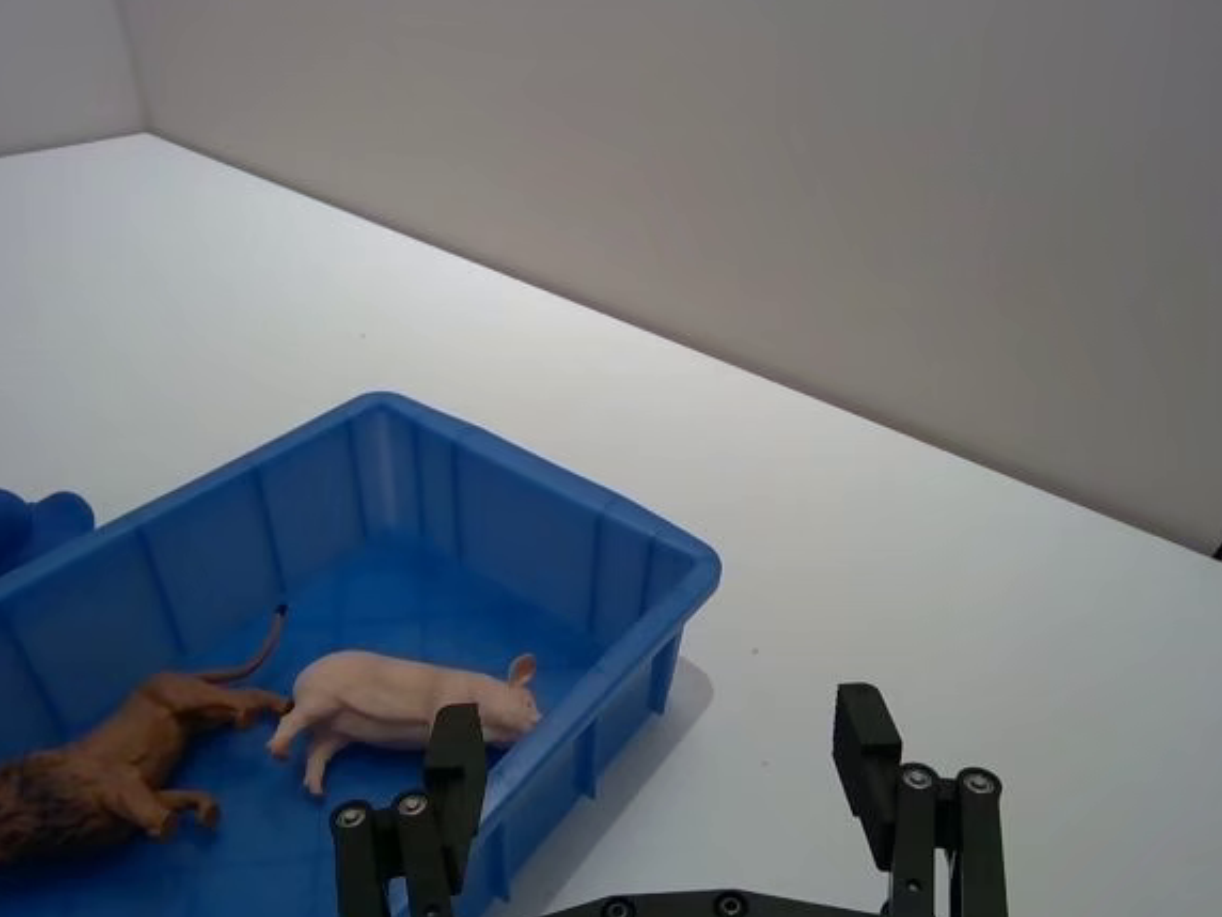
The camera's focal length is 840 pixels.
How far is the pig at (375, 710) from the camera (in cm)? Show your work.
Physical size ≈ 9.1 cm
Edge pixels: (270, 740), (535, 666)
Apparent size = √((535 - 270)² + (740 - 666)²) = 275 px
Distance from the camera = focal length × physical size / apparent size = 840 × 9.1 / 275 = 27.8 cm
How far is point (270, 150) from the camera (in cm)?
71.7
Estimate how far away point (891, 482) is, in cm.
48.1
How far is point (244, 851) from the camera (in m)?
0.266
